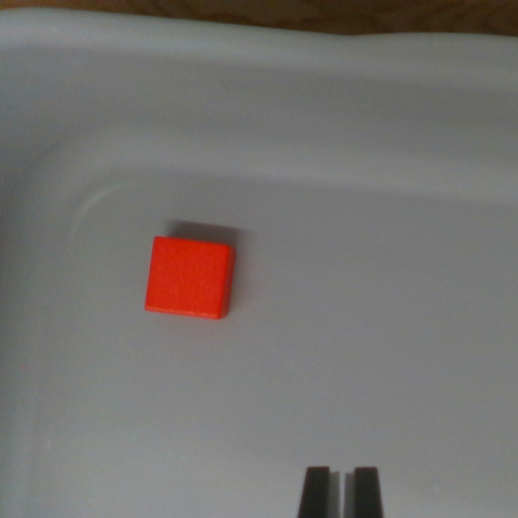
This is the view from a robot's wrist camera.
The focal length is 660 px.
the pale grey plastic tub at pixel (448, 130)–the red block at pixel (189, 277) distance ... 170 mm.
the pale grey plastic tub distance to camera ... 360 mm.
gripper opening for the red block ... 47 mm.
